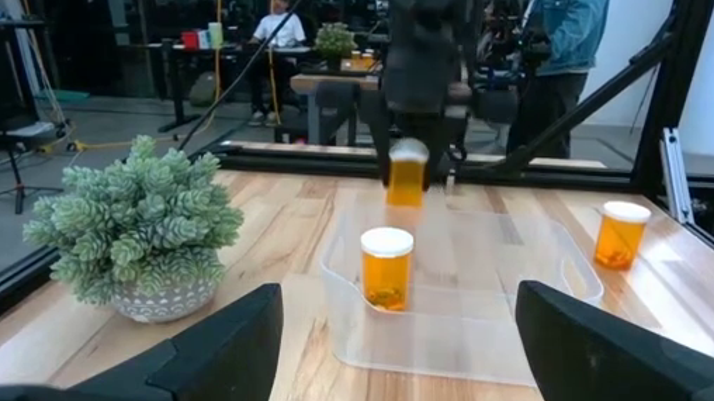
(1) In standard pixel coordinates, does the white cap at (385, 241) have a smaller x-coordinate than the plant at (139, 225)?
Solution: no
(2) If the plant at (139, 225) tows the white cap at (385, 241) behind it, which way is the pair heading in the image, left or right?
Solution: left
